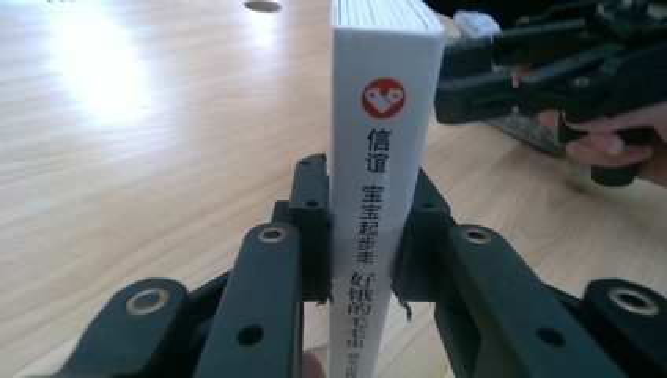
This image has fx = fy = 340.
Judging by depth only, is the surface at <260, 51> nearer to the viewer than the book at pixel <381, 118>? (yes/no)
no
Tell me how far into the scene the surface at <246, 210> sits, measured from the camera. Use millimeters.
Close to 199 millimeters.
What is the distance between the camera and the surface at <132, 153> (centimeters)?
About 22.0 centimeters.
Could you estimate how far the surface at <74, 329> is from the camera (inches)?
I'd estimate 5.6 inches.
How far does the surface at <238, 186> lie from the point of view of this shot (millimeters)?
212 millimeters or so.
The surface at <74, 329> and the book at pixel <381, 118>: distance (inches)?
6.2 inches or so.
